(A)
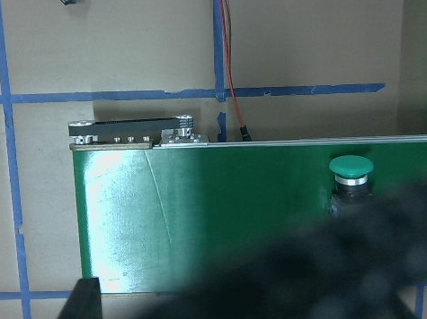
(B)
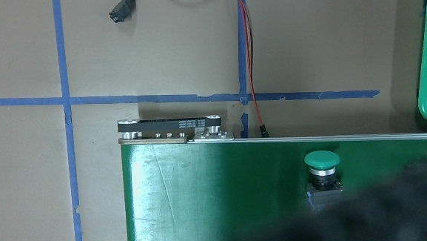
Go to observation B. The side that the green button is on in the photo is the right.
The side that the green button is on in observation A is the right.
